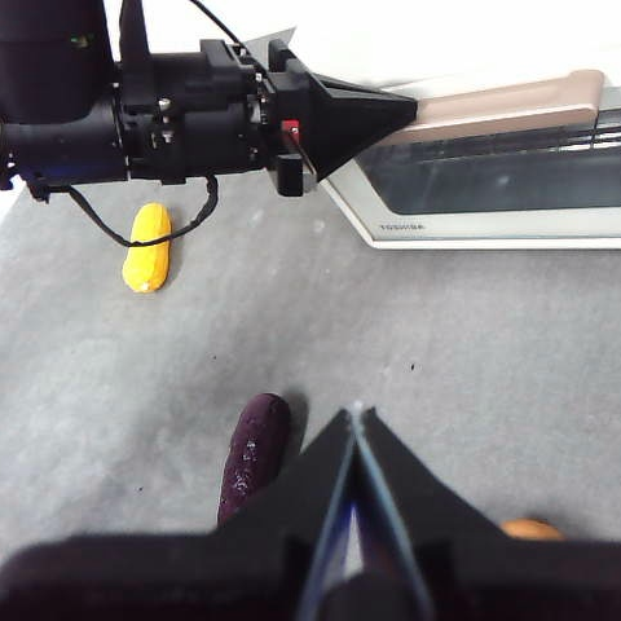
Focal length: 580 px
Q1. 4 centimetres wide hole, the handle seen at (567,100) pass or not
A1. Yes.

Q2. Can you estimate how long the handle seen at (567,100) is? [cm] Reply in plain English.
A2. The longest visible dimension of the handle seen at (567,100) is 9.9 centimetres.

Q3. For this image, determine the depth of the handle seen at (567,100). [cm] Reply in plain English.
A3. From the lens, the handle seen at (567,100) is about 29.5 centimetres away.

